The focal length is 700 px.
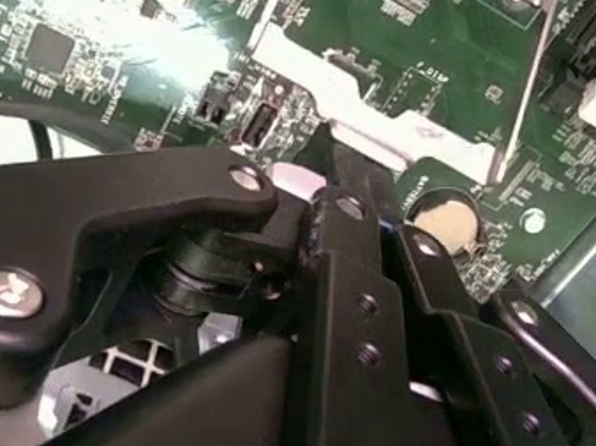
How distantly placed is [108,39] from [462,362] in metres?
0.137

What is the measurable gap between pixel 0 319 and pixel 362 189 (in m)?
0.087

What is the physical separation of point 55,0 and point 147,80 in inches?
1.23

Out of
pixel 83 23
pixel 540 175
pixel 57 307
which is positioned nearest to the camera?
pixel 57 307

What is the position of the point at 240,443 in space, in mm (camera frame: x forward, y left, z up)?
(72, 6, -23)

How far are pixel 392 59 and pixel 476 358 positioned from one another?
11.4cm

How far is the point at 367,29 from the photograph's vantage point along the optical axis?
0.608ft

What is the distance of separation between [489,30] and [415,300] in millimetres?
103

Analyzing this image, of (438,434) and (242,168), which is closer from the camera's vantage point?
(438,434)

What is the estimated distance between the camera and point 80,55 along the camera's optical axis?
7.47 inches

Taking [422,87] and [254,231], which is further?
[422,87]

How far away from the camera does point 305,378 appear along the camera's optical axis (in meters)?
0.078

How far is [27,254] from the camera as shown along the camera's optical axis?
7.5 cm

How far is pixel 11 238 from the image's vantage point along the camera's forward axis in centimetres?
7.6

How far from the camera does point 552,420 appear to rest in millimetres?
89

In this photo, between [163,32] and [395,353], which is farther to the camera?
[163,32]

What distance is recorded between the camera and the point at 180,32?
0.611ft

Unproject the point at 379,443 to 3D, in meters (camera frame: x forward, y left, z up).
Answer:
(0.071, -0.008, -0.022)

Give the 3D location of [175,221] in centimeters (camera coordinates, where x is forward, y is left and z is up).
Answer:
(9.9, 1.7, 0.0)

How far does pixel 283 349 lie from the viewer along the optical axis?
0.088 meters

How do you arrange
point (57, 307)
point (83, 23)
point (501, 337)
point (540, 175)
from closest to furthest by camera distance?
point (57, 307) → point (501, 337) → point (83, 23) → point (540, 175)

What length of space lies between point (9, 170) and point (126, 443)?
40 millimetres

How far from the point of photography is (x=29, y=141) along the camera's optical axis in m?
0.218
